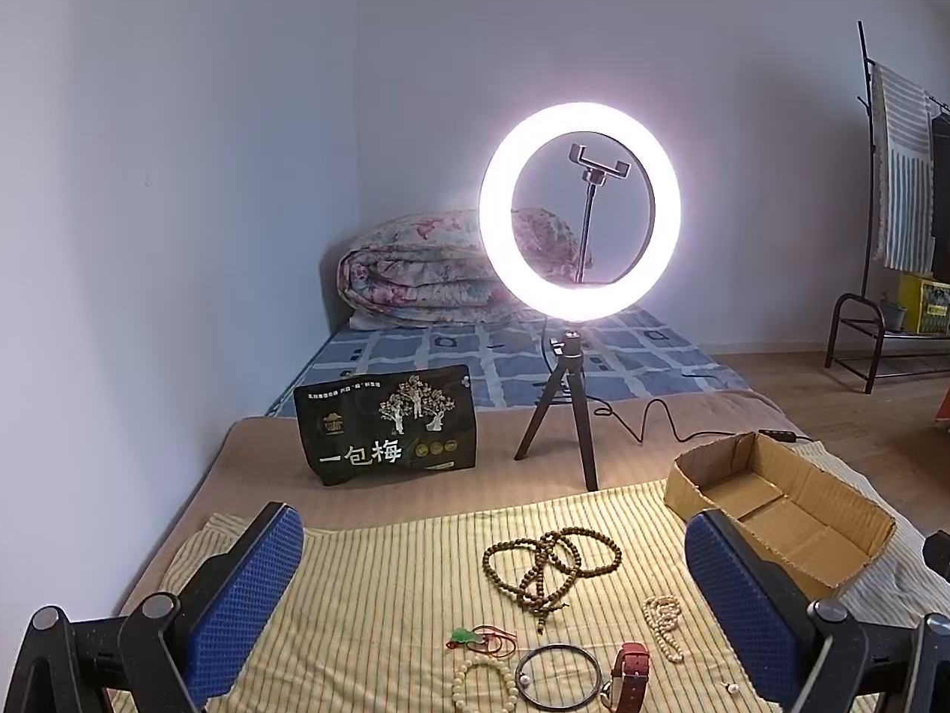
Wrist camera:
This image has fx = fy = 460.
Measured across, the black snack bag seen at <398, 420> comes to 124mm.
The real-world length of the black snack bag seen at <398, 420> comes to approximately 233mm.
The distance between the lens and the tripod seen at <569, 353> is 574mm.
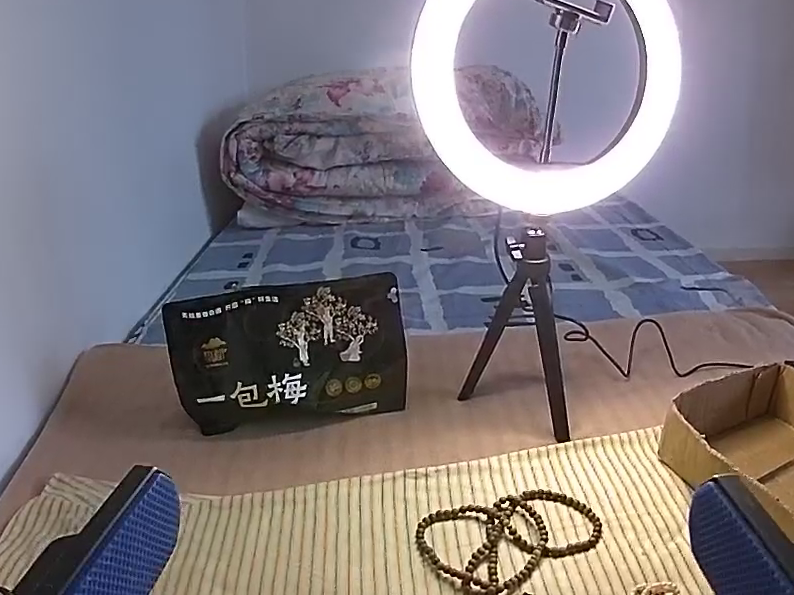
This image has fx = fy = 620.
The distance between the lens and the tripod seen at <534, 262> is 573mm.
